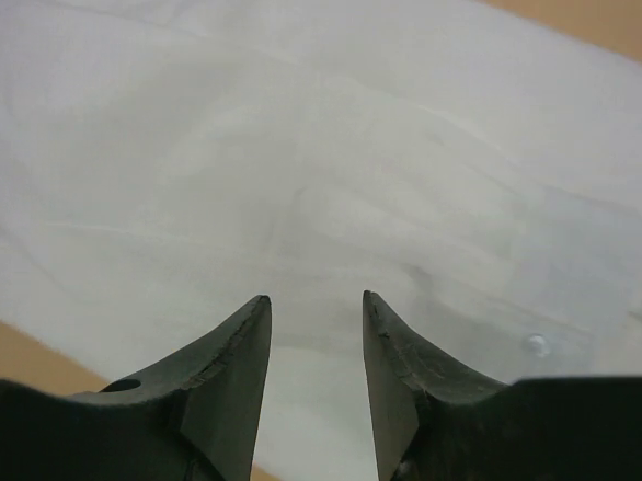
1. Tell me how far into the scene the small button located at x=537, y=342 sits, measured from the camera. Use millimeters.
204mm
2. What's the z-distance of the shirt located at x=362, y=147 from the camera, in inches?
8.3in
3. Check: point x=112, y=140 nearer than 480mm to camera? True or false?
true
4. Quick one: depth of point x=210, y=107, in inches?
8.7in
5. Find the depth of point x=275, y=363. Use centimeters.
22.6cm
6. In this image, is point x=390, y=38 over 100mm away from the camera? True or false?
true
